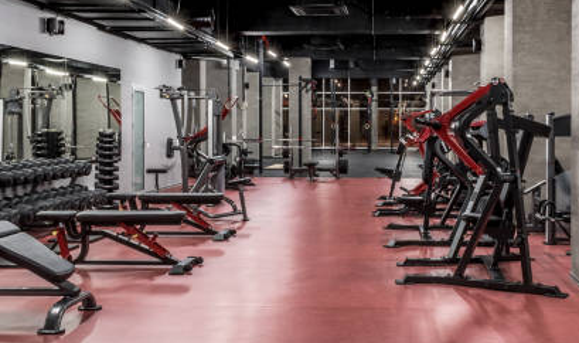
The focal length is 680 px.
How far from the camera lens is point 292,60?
18.3 meters

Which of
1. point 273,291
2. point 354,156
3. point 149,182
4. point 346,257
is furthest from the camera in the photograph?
point 354,156

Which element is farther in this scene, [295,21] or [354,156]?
[354,156]

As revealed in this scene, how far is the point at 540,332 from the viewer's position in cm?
414

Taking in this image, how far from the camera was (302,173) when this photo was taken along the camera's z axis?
16.9 meters

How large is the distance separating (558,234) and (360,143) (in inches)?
953

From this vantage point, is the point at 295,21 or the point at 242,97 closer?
the point at 295,21

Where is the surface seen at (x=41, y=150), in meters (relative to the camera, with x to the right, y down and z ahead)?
(-3.20, -0.26, 8.58)

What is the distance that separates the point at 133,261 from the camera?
19.0ft

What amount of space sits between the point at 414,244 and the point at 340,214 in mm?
2537

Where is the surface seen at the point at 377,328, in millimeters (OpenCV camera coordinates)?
(521, 935, 4176)

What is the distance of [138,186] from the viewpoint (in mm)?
12251

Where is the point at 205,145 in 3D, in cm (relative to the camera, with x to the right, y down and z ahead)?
(-194, -61, 1570)

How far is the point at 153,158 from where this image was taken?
13.2m

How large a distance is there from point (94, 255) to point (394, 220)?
4.28 metres

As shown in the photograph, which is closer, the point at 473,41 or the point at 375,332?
the point at 375,332

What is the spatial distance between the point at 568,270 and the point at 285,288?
2.53 meters

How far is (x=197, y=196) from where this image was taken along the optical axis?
6779mm

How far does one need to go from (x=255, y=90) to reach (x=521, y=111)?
44.2 ft

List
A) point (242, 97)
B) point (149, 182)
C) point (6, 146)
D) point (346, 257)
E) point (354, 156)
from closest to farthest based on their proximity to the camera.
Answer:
point (346, 257) → point (6, 146) → point (149, 182) → point (242, 97) → point (354, 156)

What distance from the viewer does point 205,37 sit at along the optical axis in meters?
10.7

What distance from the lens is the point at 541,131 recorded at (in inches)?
215

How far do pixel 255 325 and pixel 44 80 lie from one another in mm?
5699
